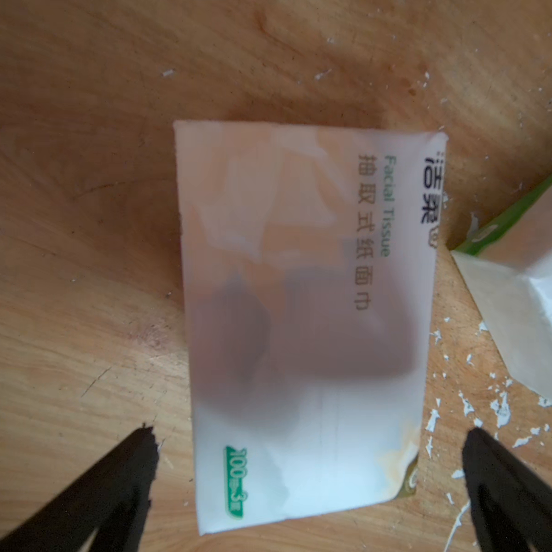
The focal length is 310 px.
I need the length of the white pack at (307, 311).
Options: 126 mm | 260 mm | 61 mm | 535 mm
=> 126 mm
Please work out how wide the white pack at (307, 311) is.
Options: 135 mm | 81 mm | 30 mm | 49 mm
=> 81 mm
